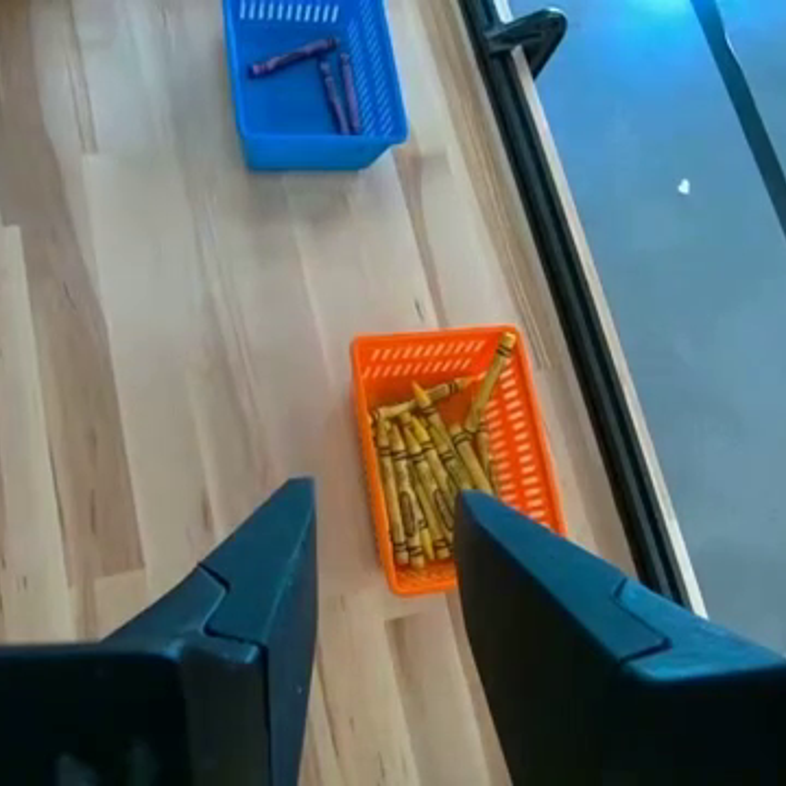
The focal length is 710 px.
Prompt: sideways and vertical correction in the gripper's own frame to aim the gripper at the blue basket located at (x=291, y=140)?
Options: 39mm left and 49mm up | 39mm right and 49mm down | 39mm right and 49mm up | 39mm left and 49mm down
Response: 39mm left and 49mm up

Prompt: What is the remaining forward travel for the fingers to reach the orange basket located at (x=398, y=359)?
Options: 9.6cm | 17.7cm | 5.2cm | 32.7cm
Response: 32.7cm

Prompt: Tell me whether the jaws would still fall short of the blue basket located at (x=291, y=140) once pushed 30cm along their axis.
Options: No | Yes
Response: Yes

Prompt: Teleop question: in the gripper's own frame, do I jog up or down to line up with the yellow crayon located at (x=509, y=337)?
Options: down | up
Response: down

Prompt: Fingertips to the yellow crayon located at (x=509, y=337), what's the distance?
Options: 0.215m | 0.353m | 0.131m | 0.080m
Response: 0.353m

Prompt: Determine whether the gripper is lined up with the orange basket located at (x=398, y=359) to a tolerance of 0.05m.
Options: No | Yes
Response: No

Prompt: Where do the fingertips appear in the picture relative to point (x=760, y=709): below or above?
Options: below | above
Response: above

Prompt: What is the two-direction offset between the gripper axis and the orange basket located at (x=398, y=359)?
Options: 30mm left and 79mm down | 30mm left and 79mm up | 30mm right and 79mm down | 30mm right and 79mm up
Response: 30mm right and 79mm down

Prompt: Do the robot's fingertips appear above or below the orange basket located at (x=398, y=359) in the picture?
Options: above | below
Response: below

